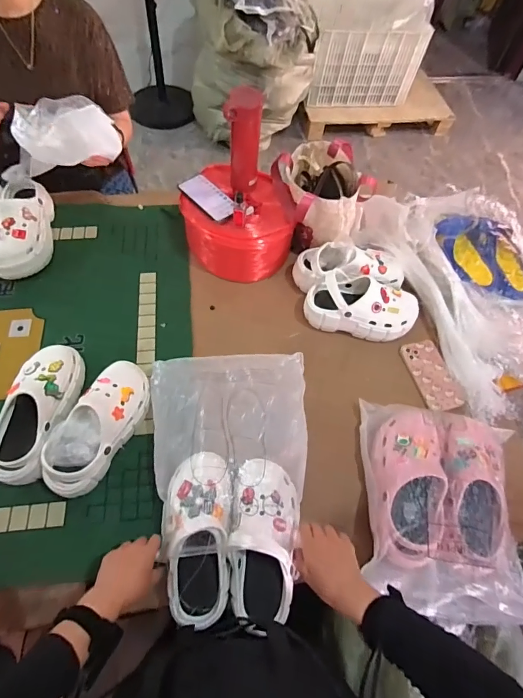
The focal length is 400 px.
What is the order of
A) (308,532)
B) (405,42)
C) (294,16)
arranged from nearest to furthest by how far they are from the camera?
1. (308,532)
2. (294,16)
3. (405,42)

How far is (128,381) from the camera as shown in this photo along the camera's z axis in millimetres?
736

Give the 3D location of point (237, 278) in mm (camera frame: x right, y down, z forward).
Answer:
(-61, -177, 977)

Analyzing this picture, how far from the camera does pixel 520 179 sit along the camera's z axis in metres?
1.963

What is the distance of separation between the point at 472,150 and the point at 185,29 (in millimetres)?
1595

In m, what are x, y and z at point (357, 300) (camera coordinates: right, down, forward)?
(0.200, -0.102, 0.827)

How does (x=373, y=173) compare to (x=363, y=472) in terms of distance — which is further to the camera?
(x=373, y=173)

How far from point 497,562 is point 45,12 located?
1420 millimetres

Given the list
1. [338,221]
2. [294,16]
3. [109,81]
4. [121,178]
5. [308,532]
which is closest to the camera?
[308,532]

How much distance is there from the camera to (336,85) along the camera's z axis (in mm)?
1925

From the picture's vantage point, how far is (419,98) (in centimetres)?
201.1

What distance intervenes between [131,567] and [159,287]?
22.46 inches

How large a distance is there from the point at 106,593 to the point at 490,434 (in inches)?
26.40

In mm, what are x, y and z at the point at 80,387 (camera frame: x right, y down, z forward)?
(-349, 73, 761)

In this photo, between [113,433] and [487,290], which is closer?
[113,433]

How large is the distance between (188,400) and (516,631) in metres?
0.684

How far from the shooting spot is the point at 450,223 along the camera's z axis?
899 millimetres

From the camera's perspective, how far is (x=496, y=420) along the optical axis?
804 mm

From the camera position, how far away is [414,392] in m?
0.831

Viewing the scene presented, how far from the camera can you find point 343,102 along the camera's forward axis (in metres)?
1.987

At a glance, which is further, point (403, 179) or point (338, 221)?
point (403, 179)

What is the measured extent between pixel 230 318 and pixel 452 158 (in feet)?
5.677

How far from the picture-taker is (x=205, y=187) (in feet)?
2.918
